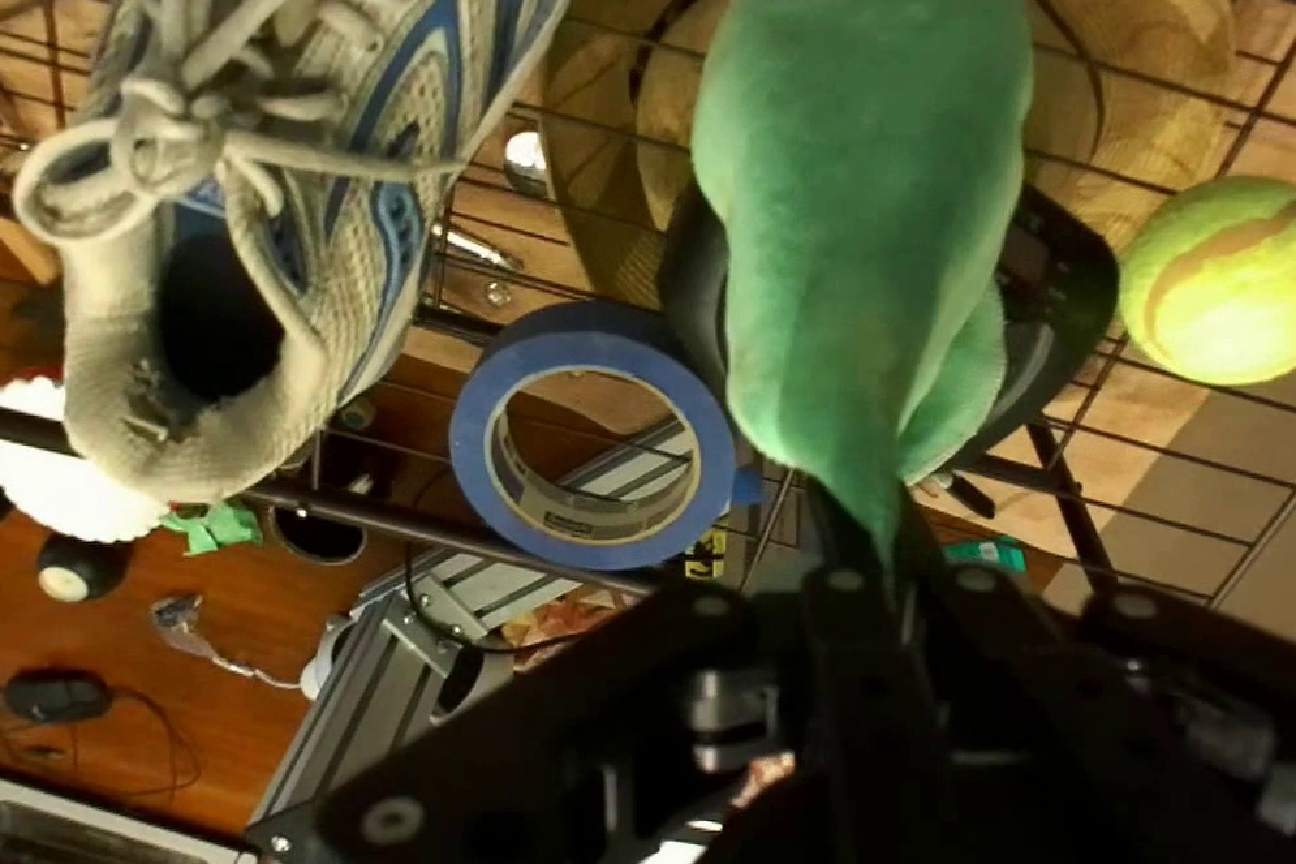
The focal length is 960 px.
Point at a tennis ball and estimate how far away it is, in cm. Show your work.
Position in the image: (1239, 262)
Endpoints: (1239, 177), (1239, 383)
Size in pixels = 383 − 177 = 206 px
True size ≈ 6.0 cm
Distance = focal length × true size / size in pixels = 960 × 6.0 / 206 = 28.0 cm
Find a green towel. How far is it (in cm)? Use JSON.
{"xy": [886, 353], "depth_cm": 16.3}
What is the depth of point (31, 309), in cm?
72.1
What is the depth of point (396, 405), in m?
0.75
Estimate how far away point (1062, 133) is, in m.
0.41
